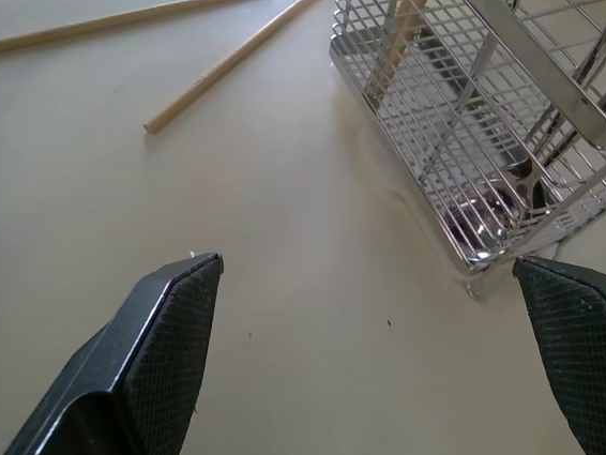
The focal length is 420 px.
I'd like the distance from the camera to point (175, 375). (in cm) Answer in JSON.
Answer:
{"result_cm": 7.1}
I'd like the distance from the camera to point (158, 17). (in cm) Answer in JSON.
Answer:
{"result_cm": 35.7}
I'd like the distance from the camera to point (278, 62). (in cm) Answer in JSON.
Answer:
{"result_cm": 34.0}
I'd like the distance from the camera to point (588, 119). (in cm) Answer in JSON.
Answer:
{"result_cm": 14.2}
I'd like the distance from the camera to point (544, 80). (in cm) Answer in JSON.
Answer:
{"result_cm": 14.4}
I'd like the distance from the camera to point (343, 89). (in cm) Answer in JSON.
Answer:
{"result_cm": 33.1}
Check: point (78, 32) nearer than 82 centimetres to camera? Answer in JSON.
Answer:
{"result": true}
